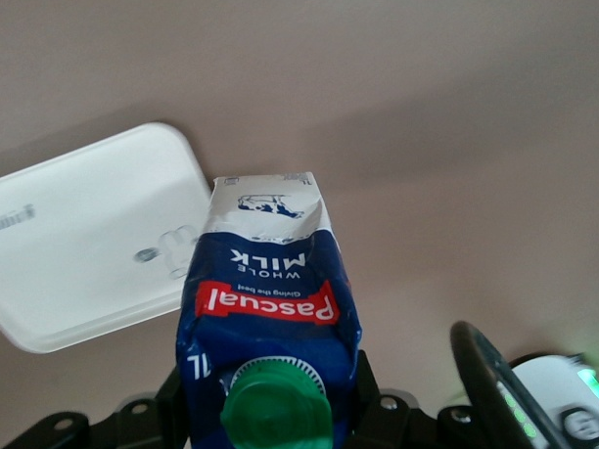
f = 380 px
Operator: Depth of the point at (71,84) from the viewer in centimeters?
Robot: 36.4 cm
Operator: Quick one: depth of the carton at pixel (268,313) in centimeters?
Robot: 13.8 cm
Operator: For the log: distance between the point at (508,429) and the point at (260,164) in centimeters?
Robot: 35.7 cm
